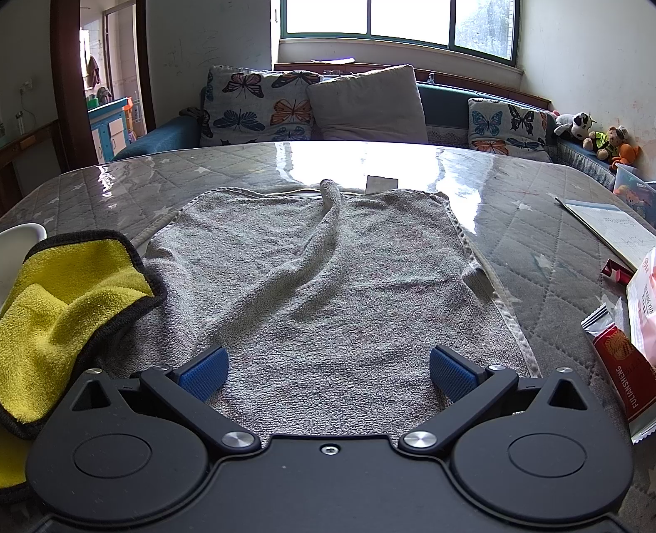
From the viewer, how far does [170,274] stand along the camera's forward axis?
20.5 centimetres

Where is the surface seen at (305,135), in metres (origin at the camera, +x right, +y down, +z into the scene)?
(-0.116, -0.667, 1.494)

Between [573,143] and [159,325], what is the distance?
7.336ft

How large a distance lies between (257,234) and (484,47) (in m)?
2.87

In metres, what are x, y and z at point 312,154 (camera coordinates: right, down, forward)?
(-0.021, -0.156, 0.413)

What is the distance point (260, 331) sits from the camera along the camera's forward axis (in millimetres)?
167

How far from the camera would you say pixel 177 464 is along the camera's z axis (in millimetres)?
44

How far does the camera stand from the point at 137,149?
1.01 m

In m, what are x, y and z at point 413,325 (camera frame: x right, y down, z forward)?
(0.049, 0.034, 0.172)

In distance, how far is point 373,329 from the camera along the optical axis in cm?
17.0

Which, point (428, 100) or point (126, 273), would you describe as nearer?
point (126, 273)

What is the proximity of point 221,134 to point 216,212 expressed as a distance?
138.2cm

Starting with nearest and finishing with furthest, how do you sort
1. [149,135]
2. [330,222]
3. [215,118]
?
[330,222], [149,135], [215,118]

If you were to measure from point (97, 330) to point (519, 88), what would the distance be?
10.130 feet

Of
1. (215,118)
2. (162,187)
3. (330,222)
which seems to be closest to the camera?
(330,222)

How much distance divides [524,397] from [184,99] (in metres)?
2.03

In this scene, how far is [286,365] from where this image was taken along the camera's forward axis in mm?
150

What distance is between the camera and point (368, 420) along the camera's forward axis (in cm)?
12.6

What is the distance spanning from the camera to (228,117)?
4.578ft

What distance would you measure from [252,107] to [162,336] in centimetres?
151.3

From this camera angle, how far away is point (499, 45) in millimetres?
1905

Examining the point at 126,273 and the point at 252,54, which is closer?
the point at 126,273

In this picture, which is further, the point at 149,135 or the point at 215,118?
the point at 215,118
